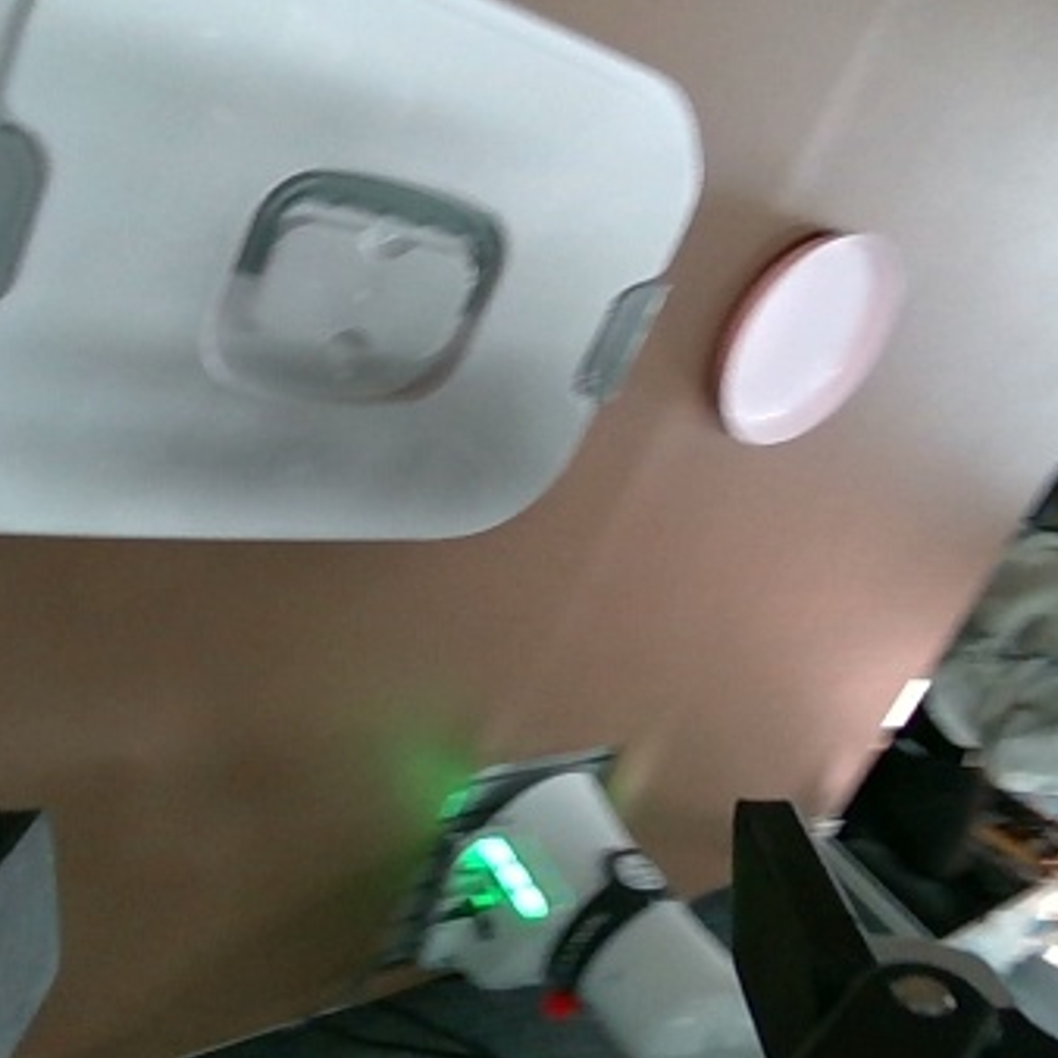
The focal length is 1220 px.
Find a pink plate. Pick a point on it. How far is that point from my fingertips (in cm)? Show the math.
Where the fingertips would meet: pixel (402, 834), depth ≈ 16.4 cm
Pink plate: pixel (812, 323), depth ≈ 95.3 cm
Forward = object depth - fingertip depth = 95.3 - 16.4 = 78.9 cm
Right of the fingertips ≈ 27.2 cm
Down from the fingertips ≈ -10.3 cm
Total distance = √(forward² + right² + down²) = √(78.9² + 27.2² + (-10.3)²) = 84.1 cm
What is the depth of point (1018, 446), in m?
1.365
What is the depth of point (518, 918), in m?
1.003
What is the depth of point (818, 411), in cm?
100.8
